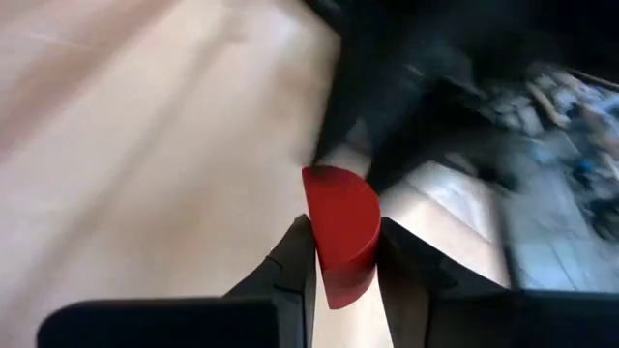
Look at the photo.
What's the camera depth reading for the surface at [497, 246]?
48.5 centimeters
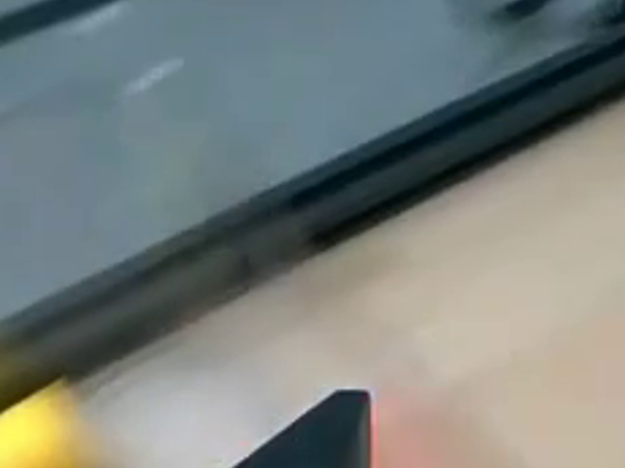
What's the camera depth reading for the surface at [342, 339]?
26.4 centimeters
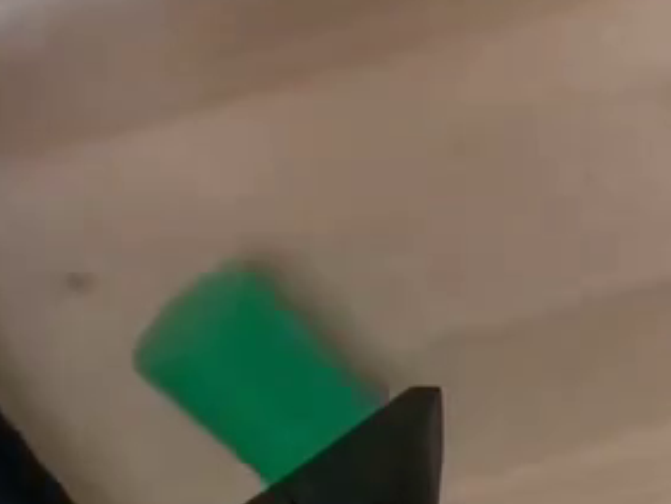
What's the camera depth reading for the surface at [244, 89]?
16.3 centimeters
